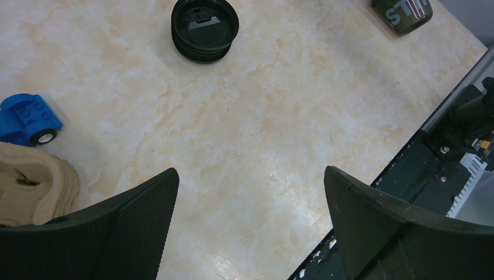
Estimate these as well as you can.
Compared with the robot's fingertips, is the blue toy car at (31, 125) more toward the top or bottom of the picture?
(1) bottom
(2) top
(2) top
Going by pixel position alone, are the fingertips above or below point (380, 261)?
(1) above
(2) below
(1) above
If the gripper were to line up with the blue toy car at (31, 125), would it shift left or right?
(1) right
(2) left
(2) left
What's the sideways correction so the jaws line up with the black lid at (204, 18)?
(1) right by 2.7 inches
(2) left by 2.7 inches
(2) left by 2.7 inches
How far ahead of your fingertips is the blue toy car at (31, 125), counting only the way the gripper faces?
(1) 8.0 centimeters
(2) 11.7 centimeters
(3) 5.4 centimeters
(2) 11.7 centimeters
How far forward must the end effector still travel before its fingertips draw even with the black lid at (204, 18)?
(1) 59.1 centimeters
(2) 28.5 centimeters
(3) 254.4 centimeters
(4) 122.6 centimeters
(2) 28.5 centimeters
